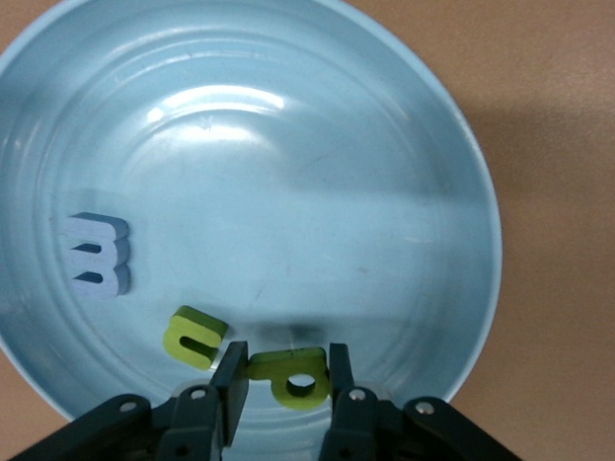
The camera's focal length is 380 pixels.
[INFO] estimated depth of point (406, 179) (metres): 0.142
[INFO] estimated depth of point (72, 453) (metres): 0.090
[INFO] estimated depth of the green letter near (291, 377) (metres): 0.161
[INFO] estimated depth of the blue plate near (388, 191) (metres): 0.146
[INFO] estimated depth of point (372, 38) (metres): 0.113
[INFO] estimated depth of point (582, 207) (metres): 0.144
